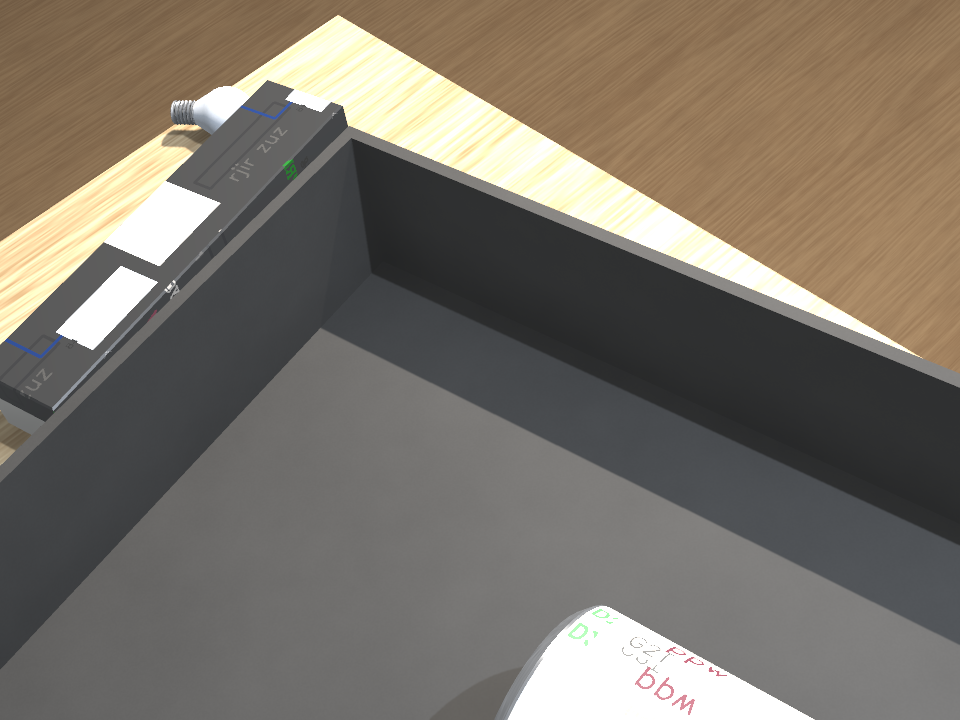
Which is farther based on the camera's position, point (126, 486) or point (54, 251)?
point (54, 251)

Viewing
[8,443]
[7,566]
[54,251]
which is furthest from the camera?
[54,251]

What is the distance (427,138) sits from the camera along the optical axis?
0.65m

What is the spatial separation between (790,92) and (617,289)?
3.770 feet

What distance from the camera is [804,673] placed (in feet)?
1.50

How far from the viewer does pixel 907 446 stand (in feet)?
1.54

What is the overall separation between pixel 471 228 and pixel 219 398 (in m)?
0.12

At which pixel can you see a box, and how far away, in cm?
(162,248), 57.2 cm

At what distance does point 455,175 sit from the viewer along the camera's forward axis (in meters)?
0.52

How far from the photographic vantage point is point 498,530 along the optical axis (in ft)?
1.66

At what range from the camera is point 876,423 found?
1.548 ft

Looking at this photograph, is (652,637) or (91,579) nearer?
(652,637)

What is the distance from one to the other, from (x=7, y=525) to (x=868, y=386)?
29.6 cm

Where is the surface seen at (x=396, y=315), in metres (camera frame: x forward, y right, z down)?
(0.578, -0.035, -0.019)

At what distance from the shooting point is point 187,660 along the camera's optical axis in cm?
48.7

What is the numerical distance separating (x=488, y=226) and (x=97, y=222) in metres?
0.21

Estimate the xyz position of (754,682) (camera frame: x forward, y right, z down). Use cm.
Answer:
(45.6, 9.2, 10.8)

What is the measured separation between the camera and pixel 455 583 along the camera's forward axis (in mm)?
494
